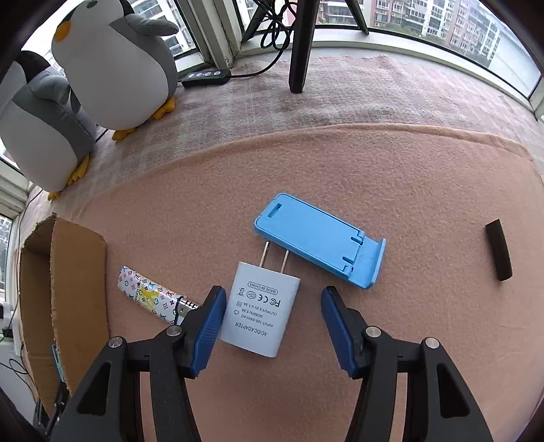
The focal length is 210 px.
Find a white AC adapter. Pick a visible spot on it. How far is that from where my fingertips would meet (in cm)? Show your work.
Where the fingertips would meet: at (274, 293), depth ≈ 12.9 cm
White AC adapter: at (260, 309), depth ≈ 10.7 cm
Forward = object depth - fingertip depth = 10.7 - 12.9 = -2.2 cm
Right of the fingertips ≈ -0.8 cm
Down from the fingertips ≈ 0.3 cm
Distance = √(forward² + right² + down²) = √((-2.2)² + (-0.8)² + 0.3²) = 2.4 cm
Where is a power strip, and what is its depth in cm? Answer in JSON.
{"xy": [206, 77], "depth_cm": 19.6}
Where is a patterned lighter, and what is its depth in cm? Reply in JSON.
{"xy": [153, 299], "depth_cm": 12.8}
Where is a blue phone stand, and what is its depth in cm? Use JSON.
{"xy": [320, 243], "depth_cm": 11.8}
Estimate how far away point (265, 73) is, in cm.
19.1
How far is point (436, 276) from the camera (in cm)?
11.3
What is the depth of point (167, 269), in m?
0.143
